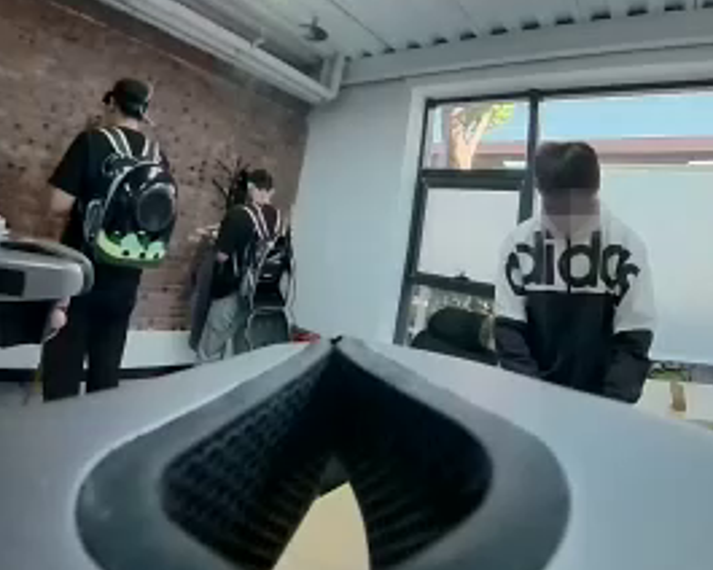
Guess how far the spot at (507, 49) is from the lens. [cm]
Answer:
Looks like 238.6 cm.
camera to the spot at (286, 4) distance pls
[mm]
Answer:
I'd estimate 2346 mm.
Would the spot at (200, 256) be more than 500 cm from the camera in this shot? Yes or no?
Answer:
No
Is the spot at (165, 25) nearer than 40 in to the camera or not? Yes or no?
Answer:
No
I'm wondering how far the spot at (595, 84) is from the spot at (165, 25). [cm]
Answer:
That's roughly 304.9 cm.
